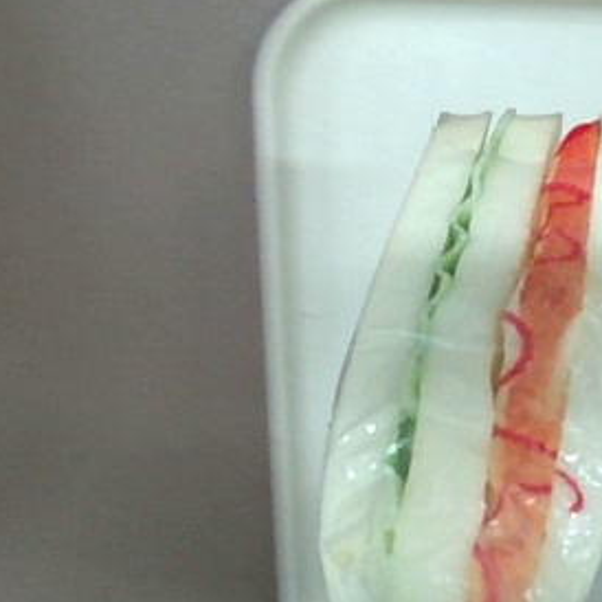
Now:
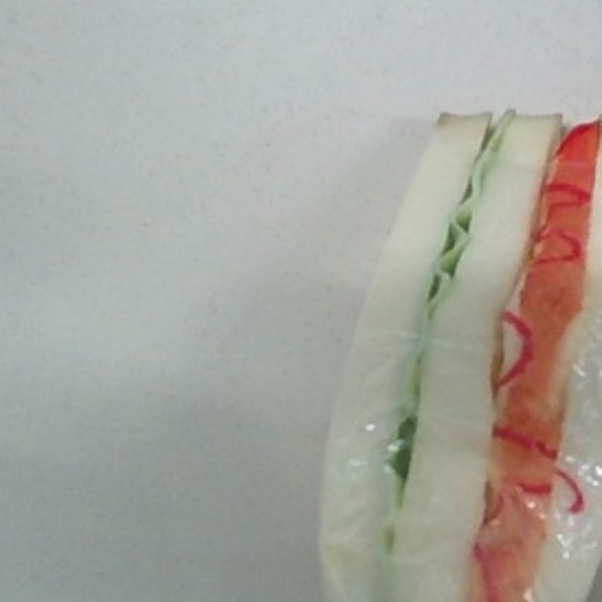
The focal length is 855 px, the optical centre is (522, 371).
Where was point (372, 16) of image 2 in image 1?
out of view
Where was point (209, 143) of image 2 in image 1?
hidden
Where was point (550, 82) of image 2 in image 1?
out of view
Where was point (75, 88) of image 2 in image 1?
hidden
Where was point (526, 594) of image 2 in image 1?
moved
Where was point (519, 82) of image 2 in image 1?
out of view
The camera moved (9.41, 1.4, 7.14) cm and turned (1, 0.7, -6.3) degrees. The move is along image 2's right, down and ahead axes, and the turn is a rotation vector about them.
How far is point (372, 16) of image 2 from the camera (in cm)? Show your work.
In image 1: out of view, so can't triangulate
Estimated depth: about 19.3 cm
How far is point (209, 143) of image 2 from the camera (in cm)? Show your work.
In image 1: hidden, so can't triangulate
Estimated depth: about 20.2 cm
